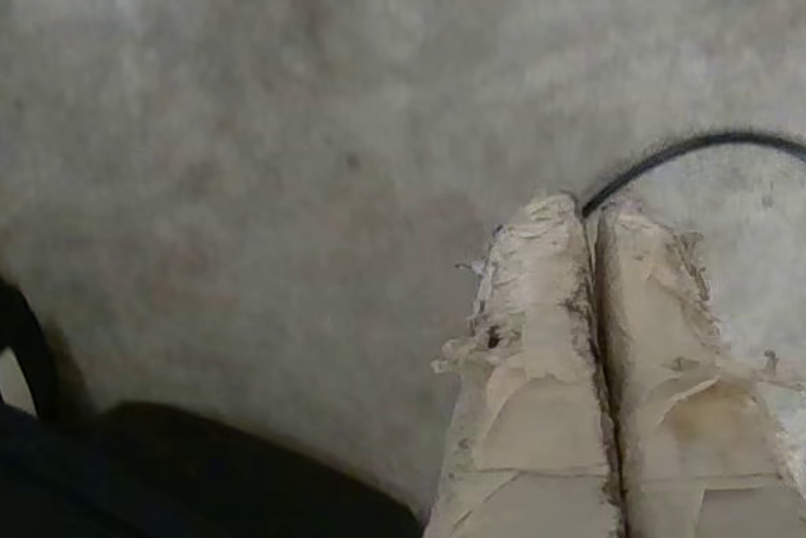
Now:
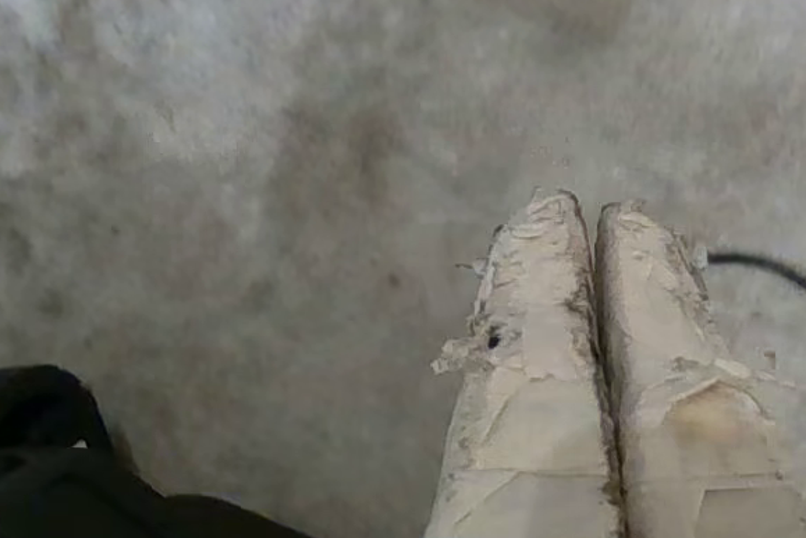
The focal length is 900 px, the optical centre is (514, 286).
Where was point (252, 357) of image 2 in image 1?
[195, 247]
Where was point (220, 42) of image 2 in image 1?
out of view
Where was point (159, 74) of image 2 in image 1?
out of view
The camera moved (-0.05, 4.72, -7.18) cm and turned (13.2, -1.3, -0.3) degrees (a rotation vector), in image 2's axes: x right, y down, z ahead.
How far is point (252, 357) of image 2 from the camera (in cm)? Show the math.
Match in image 1: (195, 247)
Lens distortion: small
Without the rotation = (195, 247) rotated by (-13.2, 1.3, 0.3) degrees = (212, 454)
Parallax in y = 454 − 357 = 97 px
Pixels from centre = 454 − 286 = 168 px
Depth = (focal length × move down − pixels from centre × move ahead) ÷ parallax = (900 × 4.72 − 168 × (-7.18)) ÷ 97 = (4248 − (-1206.24)) ÷ 97 = 5454.24 ÷ 97 = 56.2 cm
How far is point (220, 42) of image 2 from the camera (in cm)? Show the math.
Match in image 1: out of view, so can't triangulate
Estimated depth ≈ 52.3 cm
